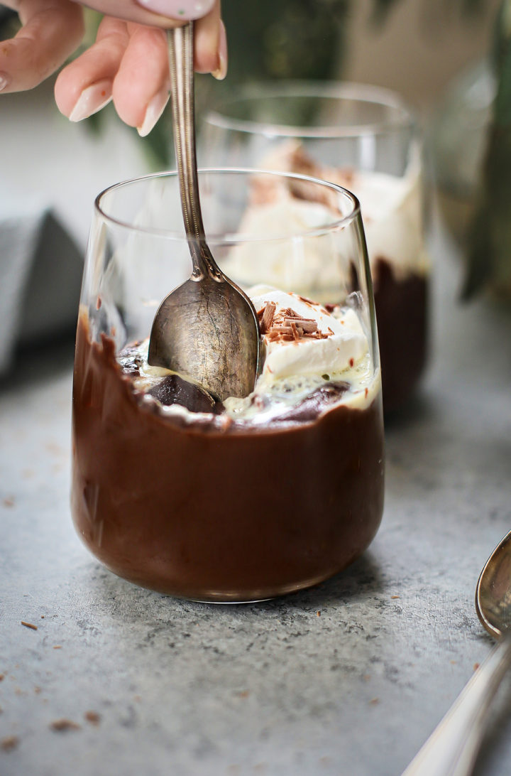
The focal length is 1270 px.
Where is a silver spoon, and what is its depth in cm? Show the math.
Pixel: (206, 298)
Edge pixels: (175, 32), (222, 398)
Apparent size = sqrt((222 - 175)^2 + (398 - 32)^2) = 369 px
Real size: about 9.1 cm
Distance = focal length * real size / apparent size = 1270 * 9.1 / 369 = 31.3 cm
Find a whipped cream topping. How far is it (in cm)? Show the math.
Pixel: (287, 360)
Edge pixels: (134, 386), (367, 346)
Apparent size = sqrt((367 - 134)^2 + (386 - 346)^2) = 236 px
Real size: about 5.9 cm
Distance = focal length * real size / apparent size = 1270 * 5.9 / 236 = 31.8 cm
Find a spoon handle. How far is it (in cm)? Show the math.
Pixel: (187, 148)
Edge pixels: (176, 28), (199, 278)
Apparent size = sqrt((199 - 176)^2 + (278 - 28)^2) = 251 px
Real size: about 6.1 cm
Distance = focal length * real size / apparent size = 1270 * 6.1 / 251 = 30.9 cm
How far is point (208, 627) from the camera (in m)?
0.328
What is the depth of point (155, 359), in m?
0.320
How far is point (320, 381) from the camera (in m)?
0.319
